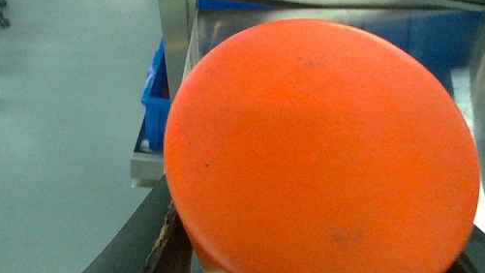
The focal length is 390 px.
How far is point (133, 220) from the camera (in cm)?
7.4
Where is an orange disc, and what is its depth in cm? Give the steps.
Location: (323, 171)
Endpoints: (166, 162), (477, 162)
Apparent span = 477 - 166 = 311 px
True span: about 5.1 cm
Depth = focal length * true span / apparent span = 390 * 5.1 / 311 = 6.4 cm
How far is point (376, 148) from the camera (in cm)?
6.2
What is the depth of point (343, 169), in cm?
6.1
